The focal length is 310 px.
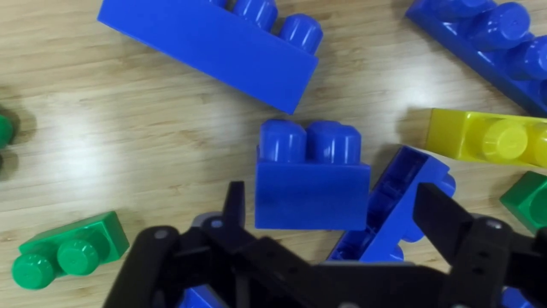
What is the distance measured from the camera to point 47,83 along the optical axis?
210mm

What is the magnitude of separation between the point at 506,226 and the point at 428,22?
0.14 m

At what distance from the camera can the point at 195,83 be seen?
0.702 feet

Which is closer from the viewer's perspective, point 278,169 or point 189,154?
point 278,169

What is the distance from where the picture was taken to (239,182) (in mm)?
150

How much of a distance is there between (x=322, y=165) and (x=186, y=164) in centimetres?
10.7

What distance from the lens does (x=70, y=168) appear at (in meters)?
0.22

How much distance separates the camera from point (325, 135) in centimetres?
17.0

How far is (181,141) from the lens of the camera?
0.22 meters

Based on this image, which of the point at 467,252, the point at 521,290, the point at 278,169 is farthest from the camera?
the point at 278,169

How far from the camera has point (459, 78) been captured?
222 millimetres

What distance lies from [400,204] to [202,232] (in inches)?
5.66

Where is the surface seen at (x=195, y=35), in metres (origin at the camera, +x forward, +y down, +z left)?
(0.180, -0.069, 0.045)

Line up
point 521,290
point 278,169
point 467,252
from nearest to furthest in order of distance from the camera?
point 467,252
point 521,290
point 278,169

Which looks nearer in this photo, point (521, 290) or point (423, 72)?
point (521, 290)

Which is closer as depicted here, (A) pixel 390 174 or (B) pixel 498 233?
(B) pixel 498 233

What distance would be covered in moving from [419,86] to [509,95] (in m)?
0.07

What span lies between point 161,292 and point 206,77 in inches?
6.20

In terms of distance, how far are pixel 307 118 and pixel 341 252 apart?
10.2 centimetres

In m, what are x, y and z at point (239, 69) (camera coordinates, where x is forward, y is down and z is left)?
(0.185, -0.051, 0.020)

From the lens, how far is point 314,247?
0.798ft

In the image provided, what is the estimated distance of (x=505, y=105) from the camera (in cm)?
22.8

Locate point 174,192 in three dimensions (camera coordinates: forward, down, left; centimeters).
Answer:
(22.9, 2.7, 7.2)
